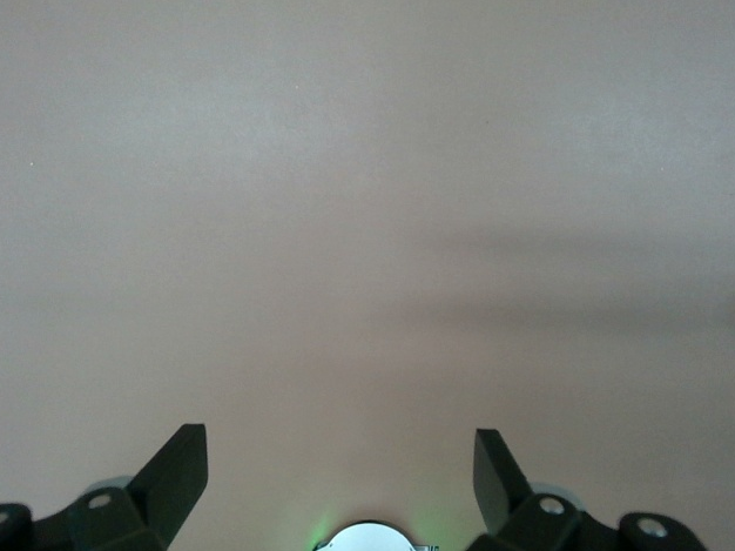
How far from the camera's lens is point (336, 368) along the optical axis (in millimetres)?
656

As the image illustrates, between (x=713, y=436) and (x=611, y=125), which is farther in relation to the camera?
(x=713, y=436)

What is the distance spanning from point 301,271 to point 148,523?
518mm

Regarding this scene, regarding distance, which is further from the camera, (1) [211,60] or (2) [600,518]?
(2) [600,518]

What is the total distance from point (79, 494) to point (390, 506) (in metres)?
0.49

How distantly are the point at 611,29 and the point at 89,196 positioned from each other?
700 millimetres

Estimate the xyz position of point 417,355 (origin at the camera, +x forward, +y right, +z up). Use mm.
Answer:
(649, 71, -114)

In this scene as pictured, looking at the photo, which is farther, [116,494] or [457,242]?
[457,242]

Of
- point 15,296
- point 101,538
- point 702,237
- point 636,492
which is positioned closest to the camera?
point 101,538

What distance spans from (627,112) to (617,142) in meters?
0.04

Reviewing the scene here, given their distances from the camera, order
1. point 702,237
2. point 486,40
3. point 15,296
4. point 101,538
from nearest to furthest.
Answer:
1. point 101,538
2. point 486,40
3. point 702,237
4. point 15,296

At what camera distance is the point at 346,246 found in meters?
0.62

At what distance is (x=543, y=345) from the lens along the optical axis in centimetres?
64.0

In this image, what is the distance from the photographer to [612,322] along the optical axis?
630 millimetres

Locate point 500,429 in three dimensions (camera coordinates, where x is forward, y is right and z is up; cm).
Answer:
(67.0, 19.8, -22.9)

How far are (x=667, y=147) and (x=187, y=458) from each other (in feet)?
2.16

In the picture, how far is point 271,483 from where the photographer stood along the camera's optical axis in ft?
2.30

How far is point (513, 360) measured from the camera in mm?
646

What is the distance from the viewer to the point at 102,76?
1.896 feet

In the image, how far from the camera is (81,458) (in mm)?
701

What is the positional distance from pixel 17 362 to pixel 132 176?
33.7 centimetres

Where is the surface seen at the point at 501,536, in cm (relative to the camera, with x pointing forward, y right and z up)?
(8.8, 2.6, -5.1)

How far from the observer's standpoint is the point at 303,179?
599 millimetres
